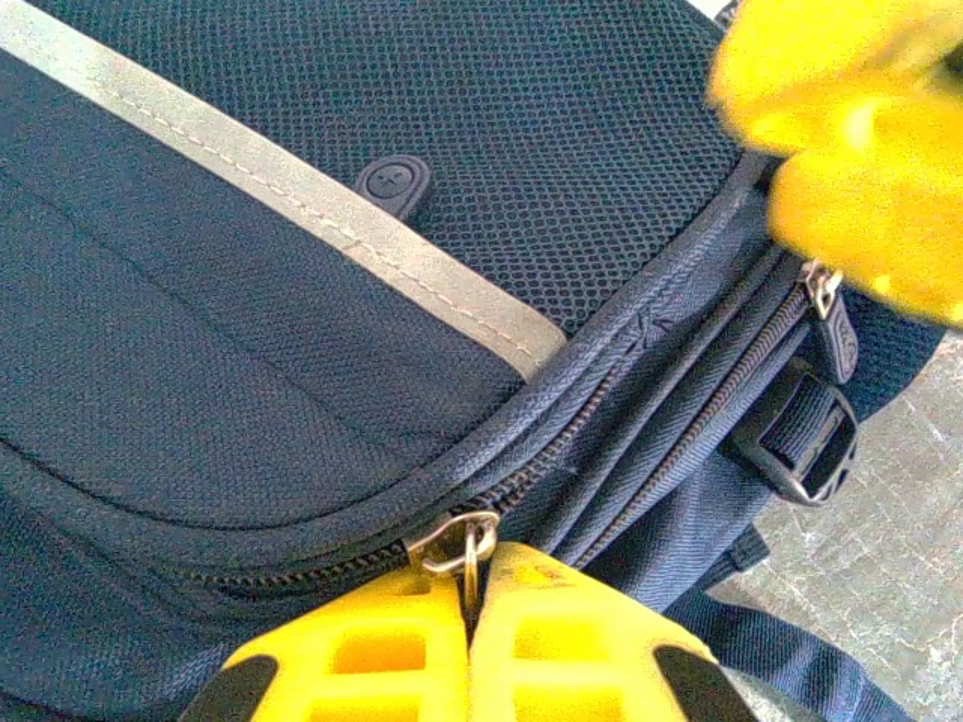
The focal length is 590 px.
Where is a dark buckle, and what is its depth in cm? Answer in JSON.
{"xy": [798, 432], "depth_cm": 15.0}
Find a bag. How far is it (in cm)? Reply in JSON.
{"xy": [259, 379], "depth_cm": 10.4}
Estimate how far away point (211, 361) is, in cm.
10.6
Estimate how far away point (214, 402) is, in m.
0.103
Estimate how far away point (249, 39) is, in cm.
13.1
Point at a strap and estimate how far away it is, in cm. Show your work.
Location: (754, 643)
Opposite edges: (776, 688), (805, 632)
Apparent span = sqrt((805 - 776)^2 + (688 - 632)^2) = 63 px
Actual span: about 2.2 cm
Depth = focal length * actual span / apparent span = 590 * 2.2 / 63 = 20.6 cm
